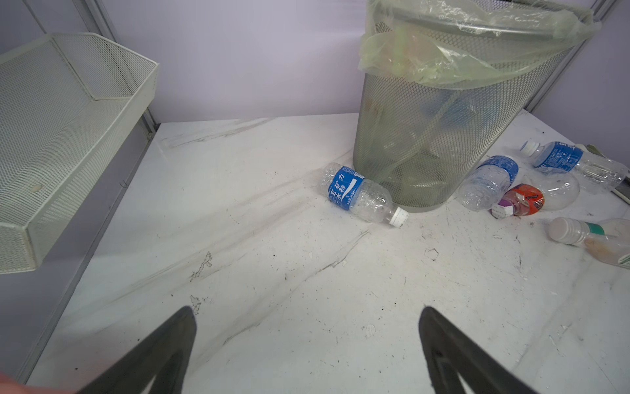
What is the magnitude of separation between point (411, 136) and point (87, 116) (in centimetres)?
53.3

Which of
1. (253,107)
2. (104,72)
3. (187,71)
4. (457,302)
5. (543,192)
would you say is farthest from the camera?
(253,107)

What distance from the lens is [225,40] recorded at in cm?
51.7

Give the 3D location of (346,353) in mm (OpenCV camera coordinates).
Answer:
(47, 189, 279)

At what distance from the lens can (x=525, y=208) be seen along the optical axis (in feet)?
1.325

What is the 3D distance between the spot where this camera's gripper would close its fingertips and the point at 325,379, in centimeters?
23.0

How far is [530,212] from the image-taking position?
1.330ft

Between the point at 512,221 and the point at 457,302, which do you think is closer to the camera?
the point at 457,302

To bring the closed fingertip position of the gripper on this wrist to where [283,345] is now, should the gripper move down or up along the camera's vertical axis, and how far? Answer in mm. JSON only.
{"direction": "down", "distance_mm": 131}

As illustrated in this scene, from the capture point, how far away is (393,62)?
0.273 metres

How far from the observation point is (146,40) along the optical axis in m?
0.498

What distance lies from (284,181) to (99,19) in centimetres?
47.9

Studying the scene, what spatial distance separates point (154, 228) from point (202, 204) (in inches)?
3.40

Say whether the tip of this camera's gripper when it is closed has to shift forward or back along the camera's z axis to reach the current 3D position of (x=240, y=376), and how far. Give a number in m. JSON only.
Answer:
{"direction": "forward", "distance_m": 0.168}

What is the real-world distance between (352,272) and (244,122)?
47.2 centimetres

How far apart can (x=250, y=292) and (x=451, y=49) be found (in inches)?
14.57

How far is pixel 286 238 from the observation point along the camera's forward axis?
15.11 inches

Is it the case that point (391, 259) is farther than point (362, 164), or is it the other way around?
point (362, 164)

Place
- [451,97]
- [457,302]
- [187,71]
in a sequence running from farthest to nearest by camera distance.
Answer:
[187,71]
[457,302]
[451,97]

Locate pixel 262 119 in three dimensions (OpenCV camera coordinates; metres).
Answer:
(-0.131, -0.197, 0.628)

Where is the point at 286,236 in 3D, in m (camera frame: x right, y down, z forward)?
(-0.039, 0.070, 0.386)

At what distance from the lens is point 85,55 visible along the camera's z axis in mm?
352

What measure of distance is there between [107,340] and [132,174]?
0.312 m

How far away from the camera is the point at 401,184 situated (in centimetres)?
38.8

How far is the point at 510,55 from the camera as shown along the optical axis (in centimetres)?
21.5

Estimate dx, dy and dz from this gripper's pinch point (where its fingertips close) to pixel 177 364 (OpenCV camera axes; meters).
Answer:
(-0.049, 0.009, -0.011)

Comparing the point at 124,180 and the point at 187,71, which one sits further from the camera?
the point at 187,71
